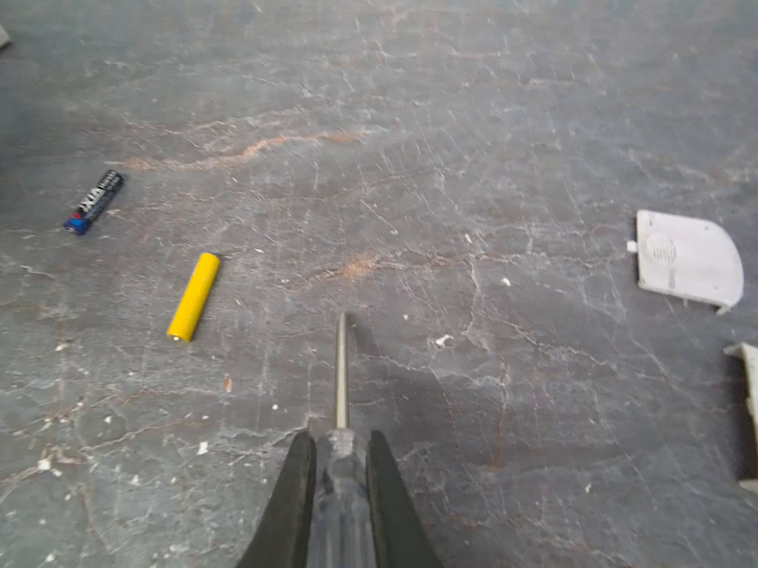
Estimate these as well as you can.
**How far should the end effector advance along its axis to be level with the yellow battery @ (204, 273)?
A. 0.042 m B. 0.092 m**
B

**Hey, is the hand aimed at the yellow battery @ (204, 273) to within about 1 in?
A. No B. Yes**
A

